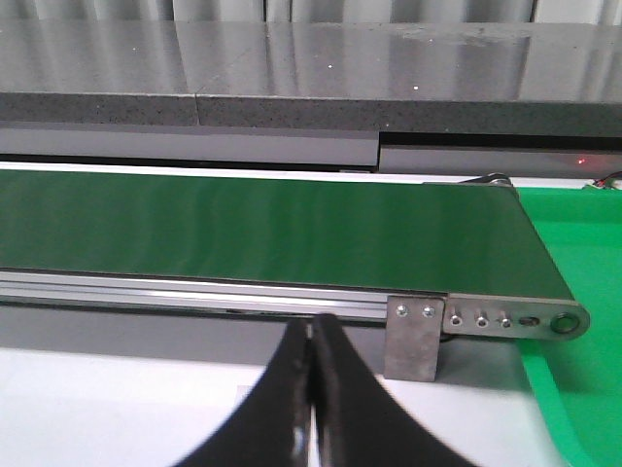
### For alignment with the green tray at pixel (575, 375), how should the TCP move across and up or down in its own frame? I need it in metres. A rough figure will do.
0.17 m to the right; 0.13 m down

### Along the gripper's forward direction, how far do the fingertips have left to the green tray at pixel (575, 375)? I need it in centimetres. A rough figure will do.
Around 16 cm

